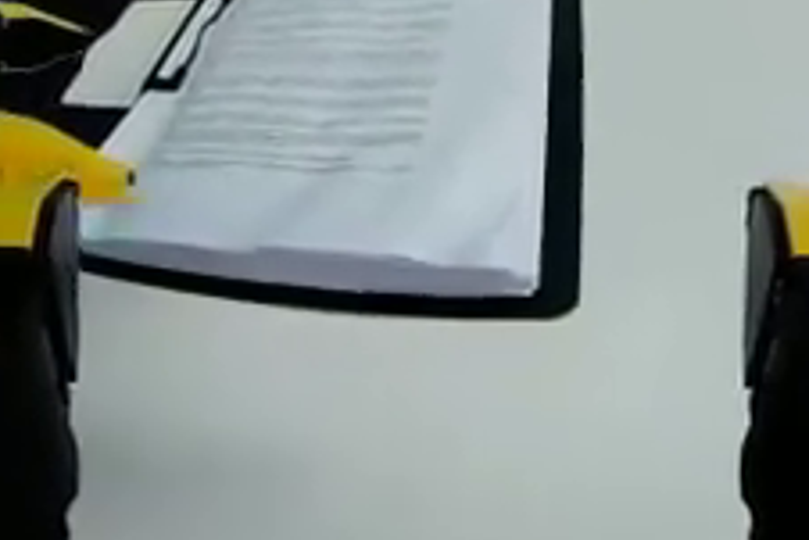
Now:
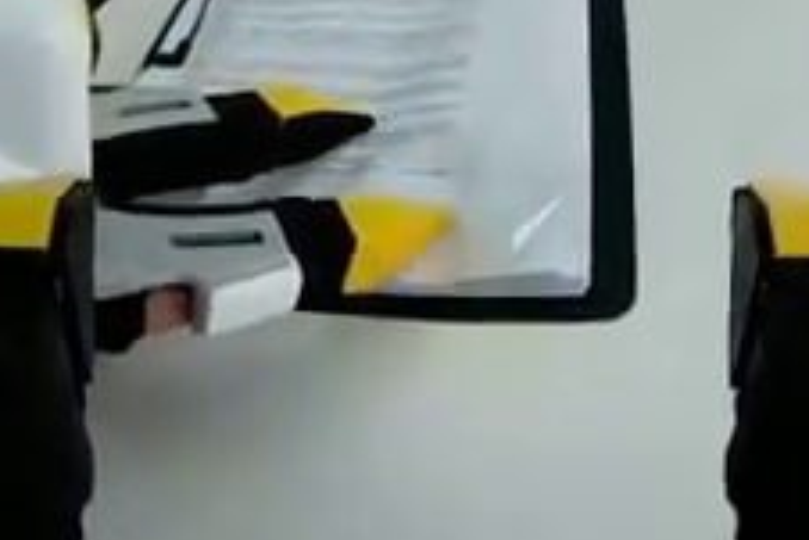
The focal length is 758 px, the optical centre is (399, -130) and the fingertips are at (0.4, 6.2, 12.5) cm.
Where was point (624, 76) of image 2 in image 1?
[579, 99]
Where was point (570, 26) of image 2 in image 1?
[532, 56]
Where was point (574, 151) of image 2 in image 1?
[530, 165]
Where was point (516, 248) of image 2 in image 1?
[474, 252]
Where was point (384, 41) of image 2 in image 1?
[364, 63]
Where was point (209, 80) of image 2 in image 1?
[201, 101]
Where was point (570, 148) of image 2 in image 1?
[527, 162]
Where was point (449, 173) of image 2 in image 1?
[415, 180]
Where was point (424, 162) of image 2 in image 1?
[394, 173]
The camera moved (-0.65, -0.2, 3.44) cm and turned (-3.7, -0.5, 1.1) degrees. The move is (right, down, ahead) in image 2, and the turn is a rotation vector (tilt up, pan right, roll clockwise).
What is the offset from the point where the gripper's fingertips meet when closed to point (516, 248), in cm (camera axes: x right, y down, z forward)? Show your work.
Same point in image 1: (474, 252)
Lens distortion: noticeable, but triangulation still works here
Without the rotation = (474, 252) rotated by (3.7, 0.5, -1.1) degrees = (485, 191)
Disparity in y = 191 - 248 = -57 px
Pixels from centre = 191 - (-130) = 321 px
Depth = (focal length · move down - pixels from centre · move ahead) / disparity = (758 · (-0.2) - 321 · 3.44) / (-57) = (-151.6 - 1104.24) / (-57) = -1255.84 / (-57) = 22.0 cm
Right of the camera ≈ 3.7 cm
Down from the camera ≈ 12.2 cm
Offset = (right, down, depth) - fingertips = (3.7, 12.2, 22.0) - (0.4, 6.2, 12.5) = (3.3, 6.0, 9.5) cm
Between the fingers? no
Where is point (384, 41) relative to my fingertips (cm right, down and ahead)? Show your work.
Same point in image 1: (364, 63)
Lens distortion: too large to triangulate
Depth ≈ 33.5 cm
Right of the camera ≈ -0.6 cm
Down from the camera ≈ 7.7 cm
Offset = (right, down, depth) - fingertips = (-0.6, 7.7, 33.5) - (0.4, 6.2, 12.5) = (-1.0, 1.5, 21.0) cm
Between the fingers? no
